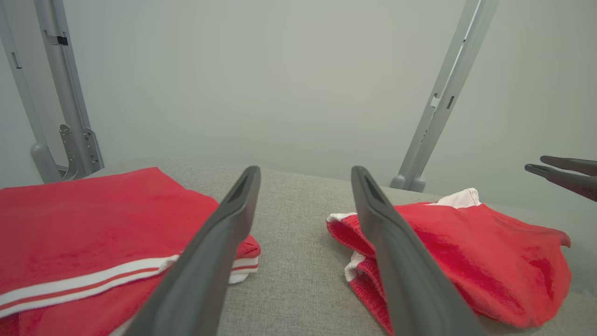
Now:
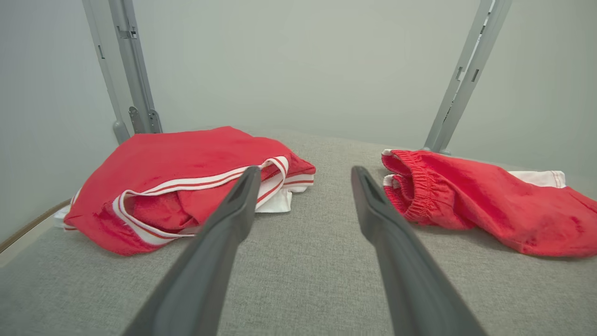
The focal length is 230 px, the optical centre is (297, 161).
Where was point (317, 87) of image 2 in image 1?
[283, 110]
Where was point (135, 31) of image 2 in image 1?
[66, 37]
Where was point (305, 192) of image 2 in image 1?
[245, 280]
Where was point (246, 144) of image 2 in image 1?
[164, 206]
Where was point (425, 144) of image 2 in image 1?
[399, 172]
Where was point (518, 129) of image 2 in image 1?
[491, 158]
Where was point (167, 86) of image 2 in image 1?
[106, 102]
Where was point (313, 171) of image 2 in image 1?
[257, 253]
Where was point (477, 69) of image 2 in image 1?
[453, 95]
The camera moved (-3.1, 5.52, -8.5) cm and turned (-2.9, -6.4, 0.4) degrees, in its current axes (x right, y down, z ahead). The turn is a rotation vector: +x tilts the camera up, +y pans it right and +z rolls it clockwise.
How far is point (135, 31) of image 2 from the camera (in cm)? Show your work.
Same point in image 1: (66, 37)
Lens distortion: too large to triangulate
Estimated depth ~ 68.3 cm
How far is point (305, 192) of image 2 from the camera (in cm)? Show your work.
Same point in image 1: (245, 280)
Lens distortion: small
Without the rotation = (245, 280) rotated by (2.9, 6.4, -0.4) degrees = (273, 264)
Disparity in y = 264 - 192 = 72 px
Pixels from centre = 264 - 161 = 103 px
Depth = (focal length * move down - pixels from centre * move ahead) / disparity = (230 * 5.52 - 103 * (-8.5)) / 72 = (1269.6 - (-875.5)) / 72 = 2145.1 / 72 = 29.8 cm
